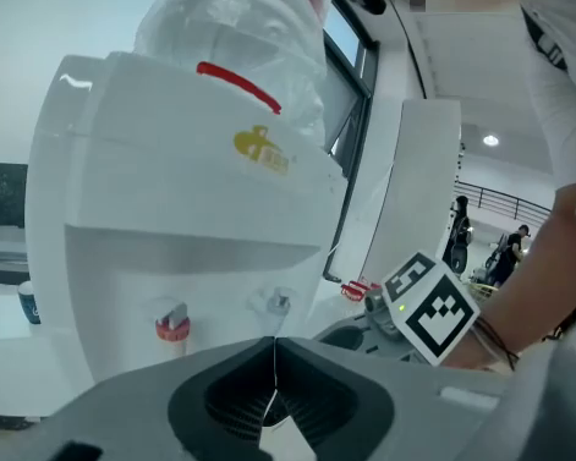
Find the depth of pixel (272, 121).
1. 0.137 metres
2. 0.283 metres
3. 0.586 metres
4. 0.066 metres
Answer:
1
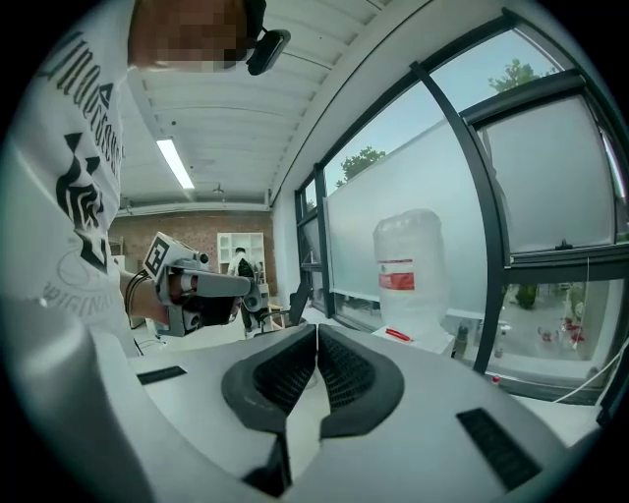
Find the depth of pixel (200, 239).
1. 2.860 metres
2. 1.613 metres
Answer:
1
